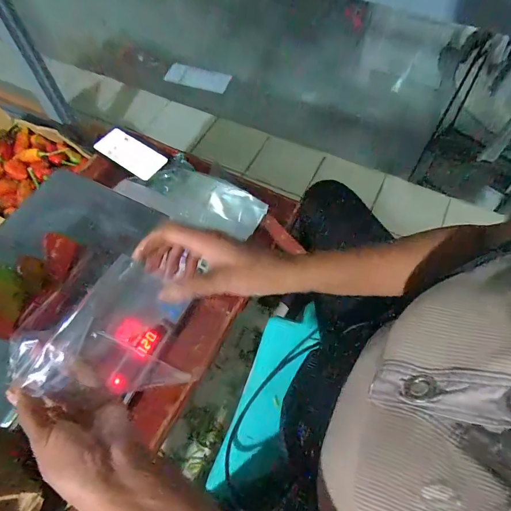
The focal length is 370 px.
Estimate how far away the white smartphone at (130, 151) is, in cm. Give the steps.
Opposite edges: (102, 137), (158, 171)
Actual size across the line of sight ≈ 13.6 cm
Size in pixels = √((158 − 102)² + (171 − 137)²) = 66 px
Distance = focal length × actual size / size in pixels = 370 × 13.6 / 66 = 76.2 cm
